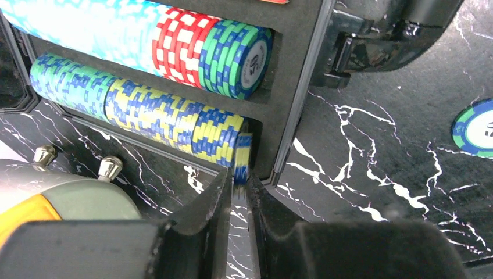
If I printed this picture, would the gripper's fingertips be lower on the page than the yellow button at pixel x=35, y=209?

no

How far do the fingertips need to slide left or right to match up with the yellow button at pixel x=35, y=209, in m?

0.175 m left

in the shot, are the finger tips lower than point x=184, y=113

yes

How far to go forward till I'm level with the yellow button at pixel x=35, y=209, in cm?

0.9 cm

